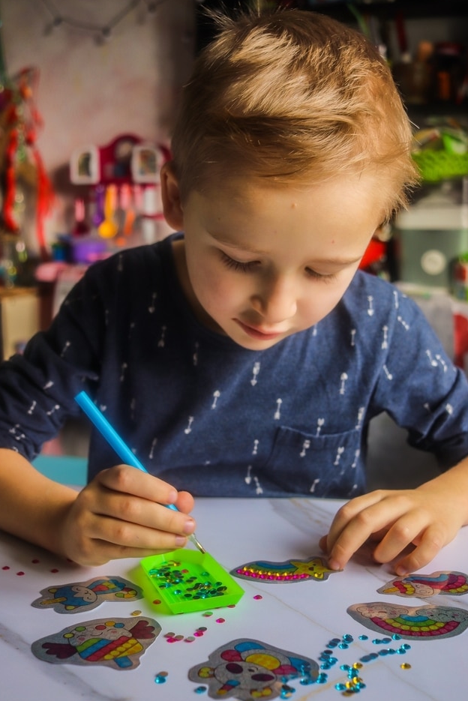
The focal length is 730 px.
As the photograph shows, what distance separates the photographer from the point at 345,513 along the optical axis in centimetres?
59

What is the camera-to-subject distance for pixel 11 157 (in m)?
2.65

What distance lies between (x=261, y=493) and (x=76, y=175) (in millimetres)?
2142

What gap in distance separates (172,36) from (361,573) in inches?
95.3

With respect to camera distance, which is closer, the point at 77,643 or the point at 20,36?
the point at 77,643

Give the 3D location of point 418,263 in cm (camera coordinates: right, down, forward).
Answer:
(59, -28, 231)

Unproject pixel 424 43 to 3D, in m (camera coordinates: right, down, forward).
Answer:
(0.60, -0.98, 2.30)

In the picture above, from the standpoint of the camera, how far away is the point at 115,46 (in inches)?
105

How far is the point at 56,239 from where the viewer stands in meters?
2.83

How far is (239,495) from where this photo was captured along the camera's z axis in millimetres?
810

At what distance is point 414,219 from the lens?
2.27m

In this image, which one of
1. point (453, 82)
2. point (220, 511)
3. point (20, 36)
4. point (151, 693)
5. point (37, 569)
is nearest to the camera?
point (151, 693)

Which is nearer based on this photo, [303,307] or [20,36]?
[303,307]

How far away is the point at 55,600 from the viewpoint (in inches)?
20.2

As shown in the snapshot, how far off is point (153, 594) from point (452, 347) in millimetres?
854

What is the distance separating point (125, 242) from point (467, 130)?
4.08ft

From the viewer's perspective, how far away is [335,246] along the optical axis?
1.88ft

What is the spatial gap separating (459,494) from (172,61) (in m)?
2.30

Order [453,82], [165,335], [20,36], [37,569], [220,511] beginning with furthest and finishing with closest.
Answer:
[20,36] > [453,82] > [165,335] > [220,511] > [37,569]

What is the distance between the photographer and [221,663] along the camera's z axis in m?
0.43

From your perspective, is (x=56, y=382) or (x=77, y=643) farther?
(x=56, y=382)

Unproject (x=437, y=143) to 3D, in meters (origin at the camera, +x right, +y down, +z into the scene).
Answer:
(0.61, -0.62, 2.19)

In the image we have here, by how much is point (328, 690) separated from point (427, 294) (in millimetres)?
1852
